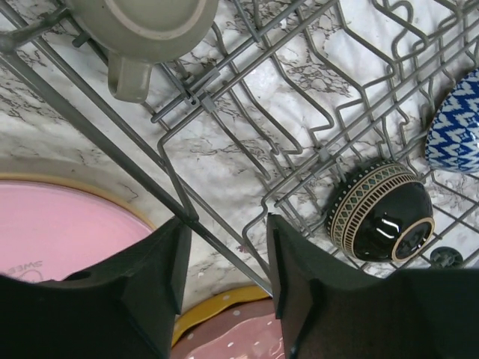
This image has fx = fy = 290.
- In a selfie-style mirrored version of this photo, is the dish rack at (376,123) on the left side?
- Yes.
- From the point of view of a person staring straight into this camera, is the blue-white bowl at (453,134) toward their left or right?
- Left.
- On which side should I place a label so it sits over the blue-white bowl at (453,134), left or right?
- Right.
